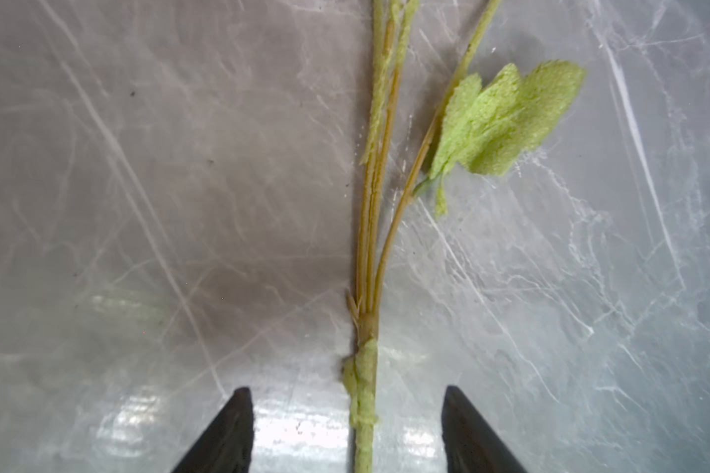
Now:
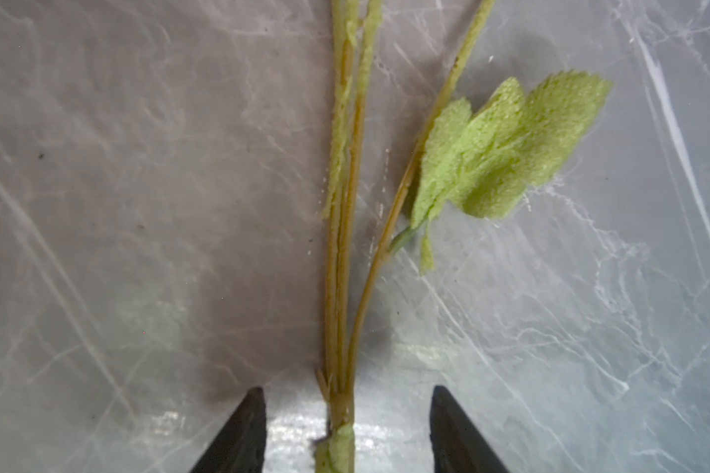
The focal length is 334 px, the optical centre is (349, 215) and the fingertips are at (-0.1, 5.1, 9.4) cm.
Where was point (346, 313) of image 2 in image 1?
[375, 247]
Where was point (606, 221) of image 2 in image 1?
[579, 191]
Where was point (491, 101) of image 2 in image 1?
[496, 79]
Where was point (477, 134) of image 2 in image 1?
[483, 107]
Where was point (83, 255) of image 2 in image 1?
[161, 181]
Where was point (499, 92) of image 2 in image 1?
[502, 73]
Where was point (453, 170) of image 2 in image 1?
[464, 134]
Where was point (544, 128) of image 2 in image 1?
[536, 104]
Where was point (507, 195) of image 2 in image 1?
[505, 156]
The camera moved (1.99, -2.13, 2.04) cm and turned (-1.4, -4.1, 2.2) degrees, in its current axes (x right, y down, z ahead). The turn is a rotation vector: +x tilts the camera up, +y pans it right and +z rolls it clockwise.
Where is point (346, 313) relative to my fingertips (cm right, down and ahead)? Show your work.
In image 1: (375, 247)
Lens distortion: small
With the camera's turn undone = (375, 247) rotated by (1.4, 4.1, -2.2) degrees = (400, 238)
Parallax in y = 238 - 313 = -75 px
Pixels from centre = 238 - 215 = 23 px
Depth = (focal length * move down - pixels from centre * move ahead) / parallax = (334 * (-2.13) - 23 * 2.04) / (-75) = (-711.42 - 46.92) / (-75) = -758.34 / (-75) = 10.1 cm
Right of the camera ~ -0.1 cm
Down from the camera ~ 2.8 cm
From the fingertips = (right, down, depth) - fingertips = (-0.1, 2.8, 10.1) - (-0.1, 5.1, 9.4) = (0.0, -2.3, 0.7) cm
Between the fingers? no
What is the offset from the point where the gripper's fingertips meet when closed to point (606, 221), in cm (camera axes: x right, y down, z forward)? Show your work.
In image 1: (579, 191)
Lens distortion: small
With the camera's turn undone = (579, 191) rotated by (1.4, 4.1, -2.2) degrees = (615, 171)
Parallax in y = 171 - 221 = -50 px
Pixels from centre = 171 - 215 = -44 px
Depth = (focal length * move down - pixels from centre * move ahead) / parallax = (334 * (-2.13) - (-44) * 2.04) / (-50) = (-711.42 - (-89.76)) / (-50) = -621.66 / (-50) = 12.4 cm
Right of the camera = (x - centre x) * depth / focal length = (606 - 349) * 12.4 / 334 = 9.5 cm
Down from the camera = (y - centre y) * depth / focal length = (221 - 215) * 12.4 / 334 = 0.2 cm
From the fingertips = (right, down, depth) - fingertips = (9.5, 0.2, 12.4) - (-0.1, 5.1, 9.4) = (9.6, -4.9, 3.0) cm
Between the fingers? no
